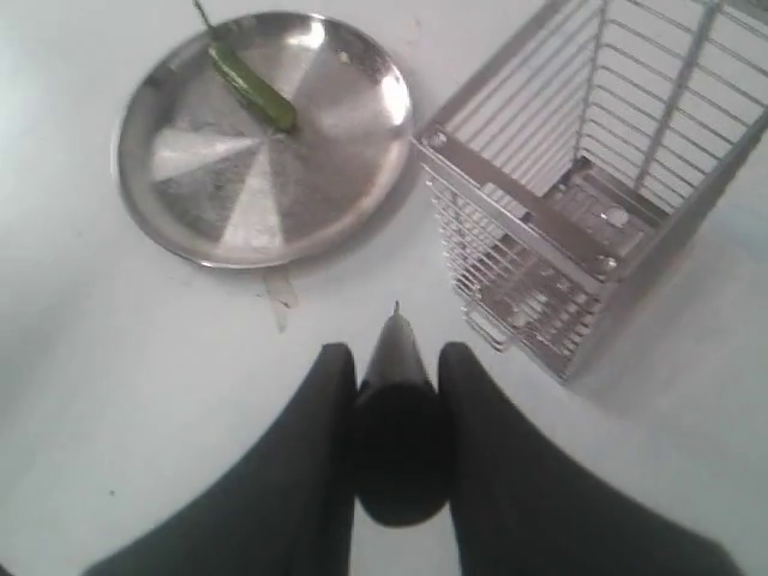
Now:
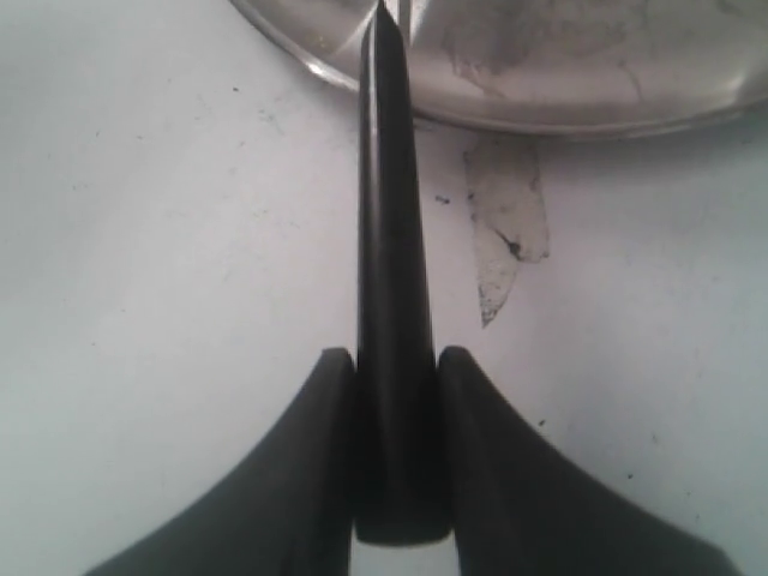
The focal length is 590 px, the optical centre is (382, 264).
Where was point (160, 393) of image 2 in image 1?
[165, 394]
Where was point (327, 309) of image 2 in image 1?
[223, 344]
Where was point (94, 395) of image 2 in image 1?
[138, 404]
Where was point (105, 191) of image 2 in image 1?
[126, 329]
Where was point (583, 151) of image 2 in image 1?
[302, 267]
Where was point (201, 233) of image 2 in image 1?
[169, 332]
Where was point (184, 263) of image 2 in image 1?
[164, 345]
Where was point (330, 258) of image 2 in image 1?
[221, 327]
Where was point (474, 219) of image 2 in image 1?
[270, 298]
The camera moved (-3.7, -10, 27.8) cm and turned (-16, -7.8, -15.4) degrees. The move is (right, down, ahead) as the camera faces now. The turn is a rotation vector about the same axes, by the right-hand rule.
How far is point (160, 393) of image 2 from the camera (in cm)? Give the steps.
In image 1: (165, 394)
Lens distortion: small
Without the rotation = (165, 394) rotated by (16, 7.8, 15.4) degrees = (250, 178)
Parallax in y = 178 - 393 = -215 px
Pixels from centre = 178 - 264 = -86 px
Depth = (focal length * move down - pixels from centre * move ahead) / parallax = (590 * (-10) - (-86) * 27.8) / (-215) = (-5900 - (-2390.8)) / (-215) = -3509.2 / (-215) = 16.3 cm
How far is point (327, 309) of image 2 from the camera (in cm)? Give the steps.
In image 1: (223, 344)
Lens distortion: small
Without the rotation = (223, 344) rotated by (16, 7.8, 15.4) degrees = (312, 146)
Parallax in y = 146 - 309 = -163 px
Pixels from centre = 146 - 264 = -118 px
Depth = (focal length * move down - pixels from centre * move ahead) / parallax = (590 * (-10) - (-118) * 27.8) / (-163) = (-5900 - (-3280.4)) / (-163) = -2619.6 / (-163) = 16.1 cm
